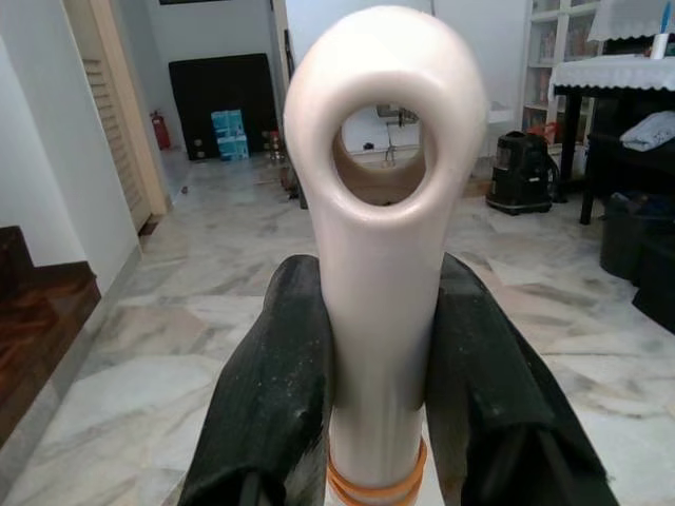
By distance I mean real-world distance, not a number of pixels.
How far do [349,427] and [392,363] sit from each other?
0.064ft

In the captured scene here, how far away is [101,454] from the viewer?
39.99 inches

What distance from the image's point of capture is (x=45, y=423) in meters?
1.099

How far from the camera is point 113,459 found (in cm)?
100.5

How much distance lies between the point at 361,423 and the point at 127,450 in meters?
1.167

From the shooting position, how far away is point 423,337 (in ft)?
0.246

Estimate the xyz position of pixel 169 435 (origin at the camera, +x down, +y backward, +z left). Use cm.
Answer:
(46.0, -105.3, 43.2)

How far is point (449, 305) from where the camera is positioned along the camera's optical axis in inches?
2.99

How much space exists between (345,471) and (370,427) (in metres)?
0.015

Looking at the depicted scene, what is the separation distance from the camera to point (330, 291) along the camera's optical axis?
0.235 feet

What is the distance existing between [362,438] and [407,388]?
0.015 m

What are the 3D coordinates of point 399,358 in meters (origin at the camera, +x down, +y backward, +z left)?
(0.019, -0.074, -0.010)

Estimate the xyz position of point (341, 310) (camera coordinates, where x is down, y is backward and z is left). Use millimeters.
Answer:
(10, -71, 0)

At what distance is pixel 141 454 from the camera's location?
1.009 metres

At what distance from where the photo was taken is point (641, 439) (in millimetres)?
963

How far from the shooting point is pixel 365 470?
0.090m

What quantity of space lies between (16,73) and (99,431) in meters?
1.052
